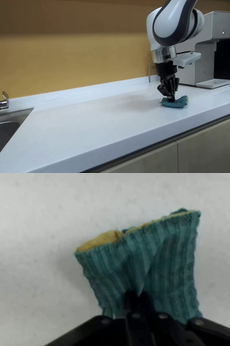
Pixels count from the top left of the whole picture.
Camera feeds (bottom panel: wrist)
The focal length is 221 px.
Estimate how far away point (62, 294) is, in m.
0.184
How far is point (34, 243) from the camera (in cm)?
17.5
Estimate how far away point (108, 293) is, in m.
0.158
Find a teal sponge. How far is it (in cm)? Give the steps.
Position in the image: (170, 266)
Edges: (81, 267), (193, 265)
Size in pixels = √((193 − 81)² + (267 − 265)²) = 112 px
Physical size ≈ 7.7 cm
Depth = focal length × physical size / size in pixels = 221 × 7.7 / 112 = 15.2 cm
